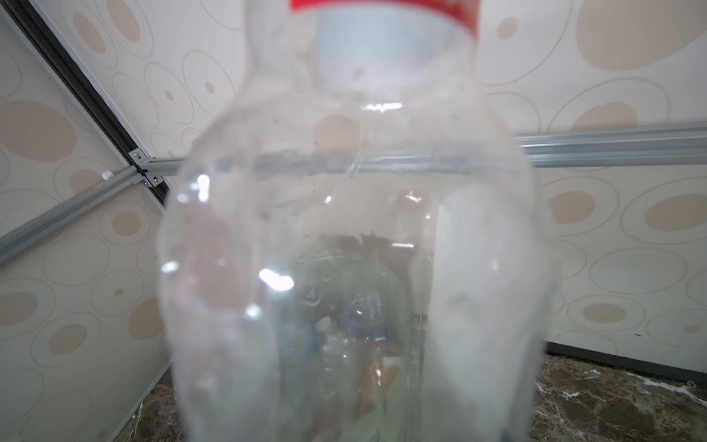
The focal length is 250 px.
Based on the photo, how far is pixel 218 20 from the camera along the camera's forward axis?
1.165ft

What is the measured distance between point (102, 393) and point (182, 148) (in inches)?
22.79

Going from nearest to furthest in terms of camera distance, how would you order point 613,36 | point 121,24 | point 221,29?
point 613,36
point 221,29
point 121,24

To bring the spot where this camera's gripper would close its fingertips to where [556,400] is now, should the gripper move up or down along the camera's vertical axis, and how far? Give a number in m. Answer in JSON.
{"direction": "down", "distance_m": 0.260}

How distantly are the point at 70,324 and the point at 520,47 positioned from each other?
36.25 inches

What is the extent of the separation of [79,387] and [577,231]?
3.361ft

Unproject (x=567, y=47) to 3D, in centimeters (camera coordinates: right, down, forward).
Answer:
(22.1, -16.5, 25.4)

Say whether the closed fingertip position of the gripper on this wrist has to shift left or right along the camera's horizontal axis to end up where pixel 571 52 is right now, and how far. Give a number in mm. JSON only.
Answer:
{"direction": "right", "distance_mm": 227}

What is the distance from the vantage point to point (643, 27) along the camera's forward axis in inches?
9.02

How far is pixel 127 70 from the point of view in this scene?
0.470 meters

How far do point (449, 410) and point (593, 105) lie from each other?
36.1 cm

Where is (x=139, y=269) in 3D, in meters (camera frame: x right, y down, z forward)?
(-0.560, 0.123, 0.646)

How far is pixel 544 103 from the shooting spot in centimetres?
28.9

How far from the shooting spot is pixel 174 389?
617mm

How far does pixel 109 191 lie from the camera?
1.844 ft

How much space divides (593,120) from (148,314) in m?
0.980

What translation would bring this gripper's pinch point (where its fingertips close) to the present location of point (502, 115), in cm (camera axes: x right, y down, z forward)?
(18.9, -17.2, 21.7)

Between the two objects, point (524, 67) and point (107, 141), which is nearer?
point (524, 67)

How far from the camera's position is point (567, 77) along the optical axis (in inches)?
10.55

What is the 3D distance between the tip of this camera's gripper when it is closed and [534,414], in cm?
55.3

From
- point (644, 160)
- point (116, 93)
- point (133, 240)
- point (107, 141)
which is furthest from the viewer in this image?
point (133, 240)

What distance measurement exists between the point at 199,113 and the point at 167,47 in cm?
10.3

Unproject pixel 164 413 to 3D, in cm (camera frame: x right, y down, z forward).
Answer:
(-44.4, 42.8, 58.1)

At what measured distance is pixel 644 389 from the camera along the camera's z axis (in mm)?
437

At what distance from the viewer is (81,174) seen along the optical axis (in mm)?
536

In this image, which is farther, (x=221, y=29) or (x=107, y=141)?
(x=107, y=141)

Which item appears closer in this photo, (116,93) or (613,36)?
(613,36)
